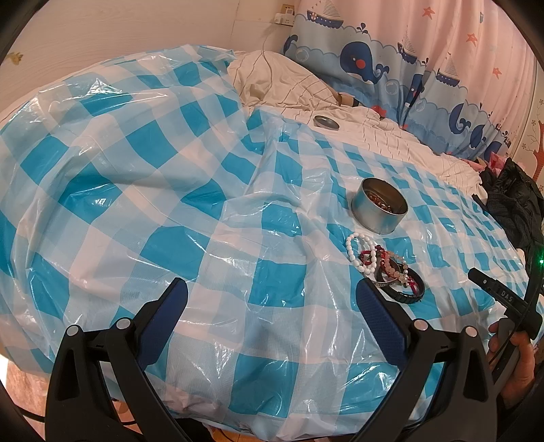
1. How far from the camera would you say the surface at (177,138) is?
About 252 millimeters
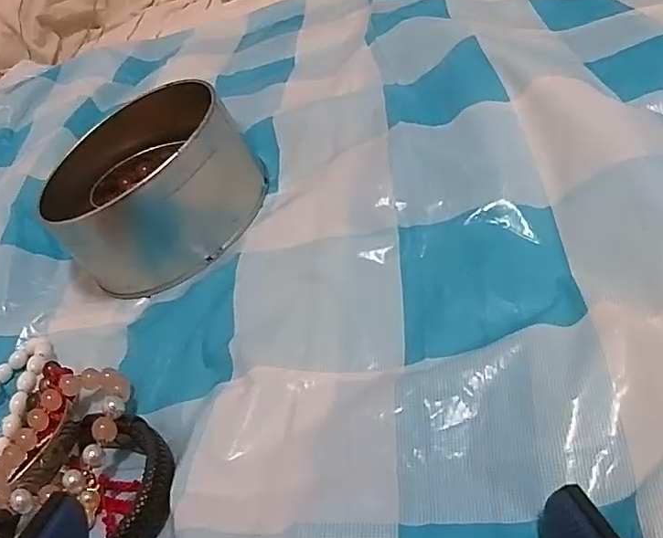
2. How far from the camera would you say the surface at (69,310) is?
About 250 millimeters
